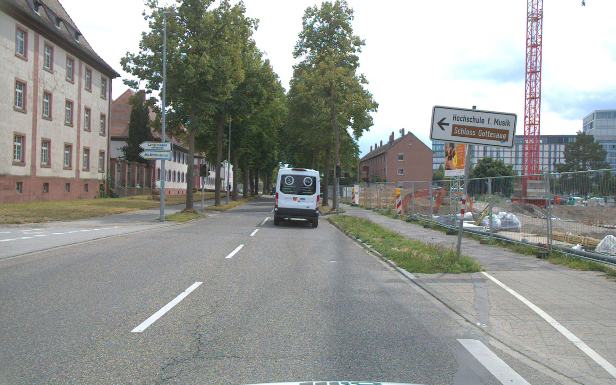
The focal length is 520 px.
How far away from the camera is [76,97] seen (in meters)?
42.6

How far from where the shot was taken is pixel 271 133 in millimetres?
63348

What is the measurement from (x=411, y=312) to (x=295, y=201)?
15.4 metres

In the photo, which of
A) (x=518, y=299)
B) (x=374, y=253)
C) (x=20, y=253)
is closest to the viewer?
(x=518, y=299)

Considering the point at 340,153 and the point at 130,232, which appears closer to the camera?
the point at 130,232

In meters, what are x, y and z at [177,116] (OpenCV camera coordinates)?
(-9.63, -4.93, 36.83)

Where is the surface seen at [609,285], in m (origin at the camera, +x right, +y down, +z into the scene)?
(5.17, 1.59, 9.04)

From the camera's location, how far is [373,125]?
43.4 m

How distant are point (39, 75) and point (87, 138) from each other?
9.61m

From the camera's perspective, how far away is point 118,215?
26.7m

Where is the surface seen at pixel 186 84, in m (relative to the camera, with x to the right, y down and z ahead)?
(-6.43, -5.09, 26.32)

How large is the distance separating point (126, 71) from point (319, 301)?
24.1 metres

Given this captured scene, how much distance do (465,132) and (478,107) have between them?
788 mm

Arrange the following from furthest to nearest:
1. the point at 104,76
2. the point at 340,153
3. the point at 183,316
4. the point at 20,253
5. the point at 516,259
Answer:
the point at 104,76 → the point at 340,153 → the point at 516,259 → the point at 20,253 → the point at 183,316

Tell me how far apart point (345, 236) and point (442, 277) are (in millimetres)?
10300

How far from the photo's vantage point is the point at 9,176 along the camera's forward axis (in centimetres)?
3257

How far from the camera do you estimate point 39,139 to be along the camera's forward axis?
3642 cm

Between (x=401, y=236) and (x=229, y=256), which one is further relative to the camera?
(x=401, y=236)

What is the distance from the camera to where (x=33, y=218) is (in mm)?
21594

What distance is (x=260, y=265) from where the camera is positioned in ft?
35.0

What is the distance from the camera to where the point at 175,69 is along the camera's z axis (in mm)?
25754

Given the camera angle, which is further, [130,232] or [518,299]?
[130,232]

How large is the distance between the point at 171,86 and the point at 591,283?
877 inches
